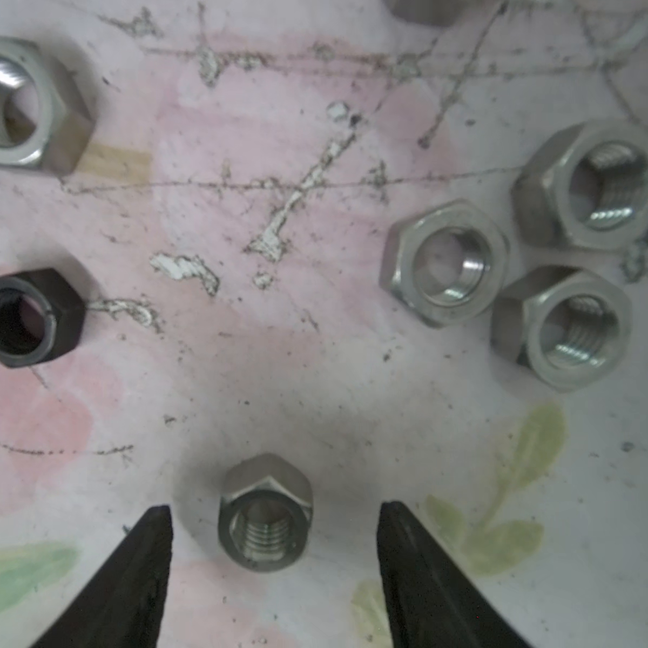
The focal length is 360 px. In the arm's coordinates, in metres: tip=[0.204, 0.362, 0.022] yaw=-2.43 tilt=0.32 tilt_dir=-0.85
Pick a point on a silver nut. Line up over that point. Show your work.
Silver nut: pixel (264, 521)
Going straight down, the gripper lands at: (273, 519)
Gap right in the picture ≈ -0.003 m
Gap up in the picture ≈ -0.002 m
Picture right, in the arm's axes = (cos(yaw), sin(yaw)) = (cos(-2.43), sin(-2.43)) = (-0.757, -0.653)
Picture up, in the arm's axes = (-sin(yaw), cos(yaw)) = (0.653, -0.757)
Move = gap right × picture right + gap up × picture up = -0.003 × (-0.757, -0.653) + (-0.002) × (0.653, -0.757) = (0.001, 0.003) m
Target = tip + move = (0.204, 0.362) + (0.001, 0.003) = (0.205, 0.365) m
Distance to move = √(0.001² + 0.003²) = 0.003 m
Lined up before moving (within 0.02 m)? 0.003 < 0.02, so yes
